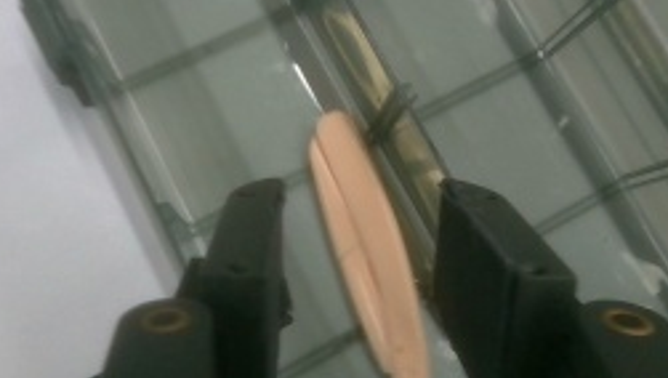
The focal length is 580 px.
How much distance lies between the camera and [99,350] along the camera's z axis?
0.523 feet

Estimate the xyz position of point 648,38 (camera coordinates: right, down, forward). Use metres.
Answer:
(0.080, -0.038, 0.150)

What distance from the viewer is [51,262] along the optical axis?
6.37 inches

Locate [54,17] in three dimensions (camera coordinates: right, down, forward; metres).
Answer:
(-0.068, -0.042, 0.137)

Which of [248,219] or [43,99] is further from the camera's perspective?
[43,99]

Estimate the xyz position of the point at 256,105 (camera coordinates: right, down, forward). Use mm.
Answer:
(-24, -26, 175)

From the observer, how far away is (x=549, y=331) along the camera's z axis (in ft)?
0.248

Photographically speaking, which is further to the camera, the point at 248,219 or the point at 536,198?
the point at 536,198

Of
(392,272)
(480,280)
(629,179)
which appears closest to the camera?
(480,280)

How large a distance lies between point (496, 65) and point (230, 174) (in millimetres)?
91

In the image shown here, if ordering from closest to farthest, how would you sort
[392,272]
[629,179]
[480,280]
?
[480,280] → [392,272] → [629,179]

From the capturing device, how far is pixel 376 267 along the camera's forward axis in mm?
161

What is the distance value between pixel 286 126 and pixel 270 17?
0.036 meters

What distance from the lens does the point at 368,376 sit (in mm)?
164

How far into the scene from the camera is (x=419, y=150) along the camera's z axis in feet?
0.478

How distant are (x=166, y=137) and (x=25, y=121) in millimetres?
42

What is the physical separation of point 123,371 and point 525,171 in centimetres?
14.8

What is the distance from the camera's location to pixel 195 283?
7.5 centimetres

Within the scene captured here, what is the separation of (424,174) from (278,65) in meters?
0.059

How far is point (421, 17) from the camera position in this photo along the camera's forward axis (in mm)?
186

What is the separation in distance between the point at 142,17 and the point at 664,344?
16.3cm

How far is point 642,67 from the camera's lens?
156 mm

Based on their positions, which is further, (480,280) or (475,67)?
(475,67)
